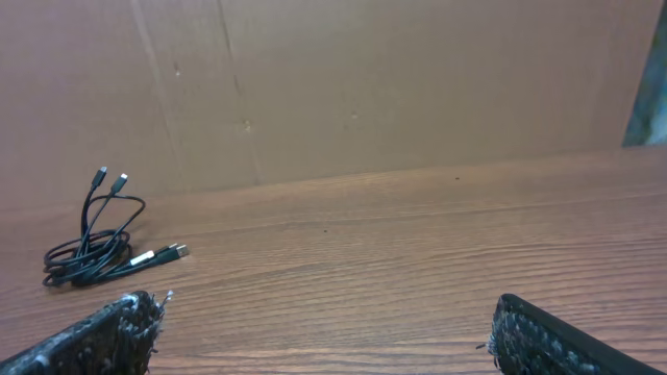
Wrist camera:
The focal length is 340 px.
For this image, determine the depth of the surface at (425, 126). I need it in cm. 59 cm.
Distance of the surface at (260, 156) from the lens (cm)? 62 cm.
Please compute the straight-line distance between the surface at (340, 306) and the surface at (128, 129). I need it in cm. 52 cm.
